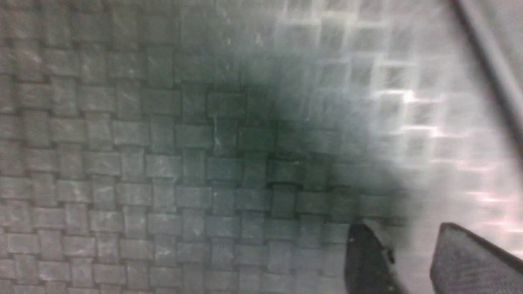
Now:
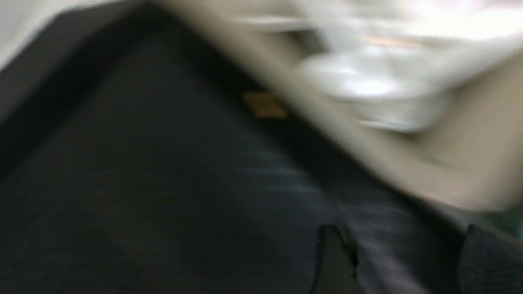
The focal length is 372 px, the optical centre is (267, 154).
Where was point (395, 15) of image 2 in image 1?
out of view
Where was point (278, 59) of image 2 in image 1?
out of view
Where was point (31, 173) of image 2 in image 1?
out of view
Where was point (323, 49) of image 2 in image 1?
out of view
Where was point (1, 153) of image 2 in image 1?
out of view
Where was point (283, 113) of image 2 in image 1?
out of view
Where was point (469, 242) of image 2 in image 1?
on the gripper
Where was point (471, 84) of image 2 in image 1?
out of view
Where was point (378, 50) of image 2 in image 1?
out of view
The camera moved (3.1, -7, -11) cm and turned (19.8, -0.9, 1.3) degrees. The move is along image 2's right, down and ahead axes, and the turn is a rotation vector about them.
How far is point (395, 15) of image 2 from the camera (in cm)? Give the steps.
Match in image 1: out of view, so can't triangulate
Estimated depth: about 26.2 cm
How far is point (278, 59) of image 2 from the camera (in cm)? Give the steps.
Match in image 1: out of view, so can't triangulate
Estimated depth: about 25.7 cm
